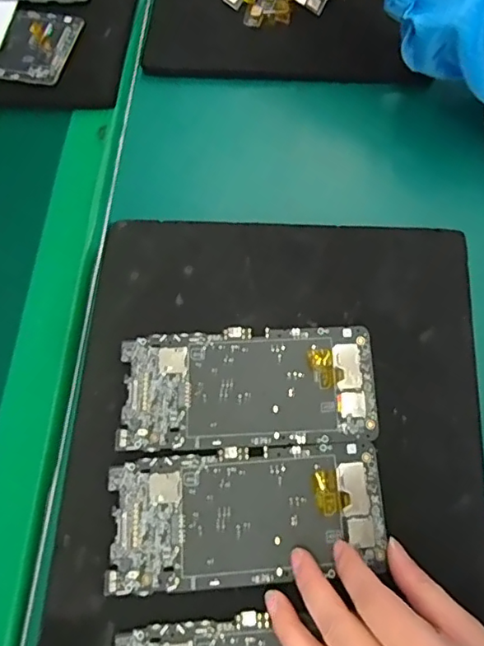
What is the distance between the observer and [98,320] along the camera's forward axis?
36.6cm

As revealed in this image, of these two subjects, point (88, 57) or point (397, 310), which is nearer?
point (397, 310)

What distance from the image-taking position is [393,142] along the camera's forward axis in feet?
1.415

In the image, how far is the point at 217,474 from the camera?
0.322 m

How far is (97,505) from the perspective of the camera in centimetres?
32.4

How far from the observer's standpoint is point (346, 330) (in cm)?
34.5

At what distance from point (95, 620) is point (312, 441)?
152 millimetres

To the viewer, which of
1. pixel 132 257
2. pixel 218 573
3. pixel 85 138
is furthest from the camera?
pixel 85 138

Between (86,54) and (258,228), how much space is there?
0.222m

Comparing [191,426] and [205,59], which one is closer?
[191,426]

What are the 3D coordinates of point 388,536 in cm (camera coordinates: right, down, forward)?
(8.4, 12.1, 30.0)

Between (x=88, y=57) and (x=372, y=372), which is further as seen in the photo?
(x=88, y=57)

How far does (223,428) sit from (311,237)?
0.470ft

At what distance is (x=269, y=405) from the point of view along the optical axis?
13.10 inches

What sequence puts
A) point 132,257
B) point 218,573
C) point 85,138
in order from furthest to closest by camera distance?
point 85,138
point 132,257
point 218,573

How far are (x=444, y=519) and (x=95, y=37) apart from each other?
1.484 feet

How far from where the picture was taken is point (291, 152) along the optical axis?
1.496 ft

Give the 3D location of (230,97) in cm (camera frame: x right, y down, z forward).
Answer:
(-0.8, -19.1, 46.0)

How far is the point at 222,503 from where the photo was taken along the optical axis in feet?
1.038

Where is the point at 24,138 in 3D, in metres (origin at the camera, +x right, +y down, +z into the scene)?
(-0.173, -0.149, 0.455)

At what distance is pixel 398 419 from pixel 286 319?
9.5 cm

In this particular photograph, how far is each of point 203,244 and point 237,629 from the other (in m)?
0.235

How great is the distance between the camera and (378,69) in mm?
439
